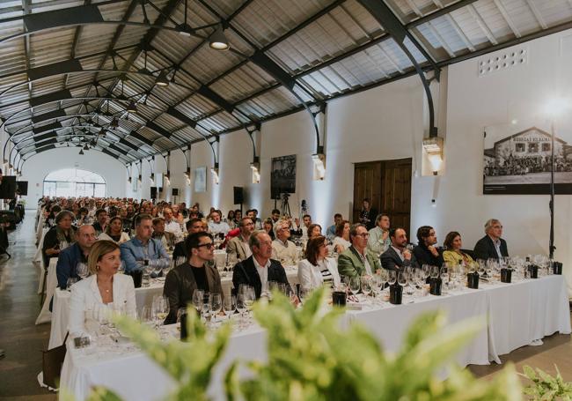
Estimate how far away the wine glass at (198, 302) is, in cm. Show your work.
Opposite edges: (198, 289), (197, 311)
Real span ≈ 14.5 cm
Span in pixels = √((198 − 197)² + (311 − 289)²) = 22 px
Focal length ≈ 430 px
Distance from the camera = focal length × real span / span in pixels = 430 × 14.5 / 22 = 283.4 cm
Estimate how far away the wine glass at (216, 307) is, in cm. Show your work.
Opposite edges: (217, 294), (217, 321)
Real span ≈ 18.7 cm
Span in pixels = 321 − 294 = 27 px
Distance from the camera = focal length × real span / span in pixels = 430 × 18.7 / 27 = 297.8 cm
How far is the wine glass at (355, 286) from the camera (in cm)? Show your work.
Opposite edges: (355, 275), (355, 294)
Real span ≈ 15.9 cm
Span in pixels = 294 − 275 = 19 px
Distance from the camera = focal length × real span / span in pixels = 430 × 15.9 / 19 = 359.8 cm
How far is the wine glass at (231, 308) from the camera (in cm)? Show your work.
Opposite edges: (229, 295), (230, 319)
Real span ≈ 17.2 cm
Span in pixels = √((230 − 229)² + (319 − 295)²) = 24 px
Distance from the camera = focal length × real span / span in pixels = 430 × 17.2 / 24 = 308.2 cm
